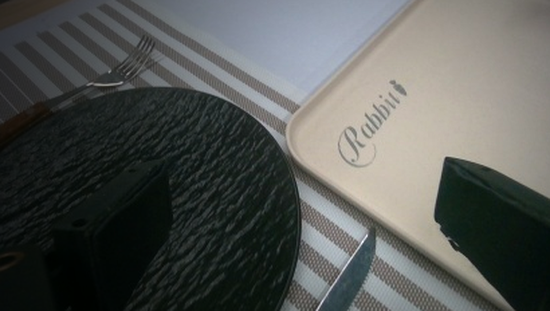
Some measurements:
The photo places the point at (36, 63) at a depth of 0.27 meters.
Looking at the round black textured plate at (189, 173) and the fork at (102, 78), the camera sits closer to the round black textured plate.
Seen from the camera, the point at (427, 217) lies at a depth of 0.20 meters.
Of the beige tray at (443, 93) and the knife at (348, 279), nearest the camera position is the knife.
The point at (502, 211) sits 0.07 meters from the camera.
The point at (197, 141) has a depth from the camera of 0.21 meters.
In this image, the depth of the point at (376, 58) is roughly 0.28 meters.
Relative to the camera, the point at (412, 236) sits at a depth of 0.18 meters.
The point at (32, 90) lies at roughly 0.25 meters from the camera.
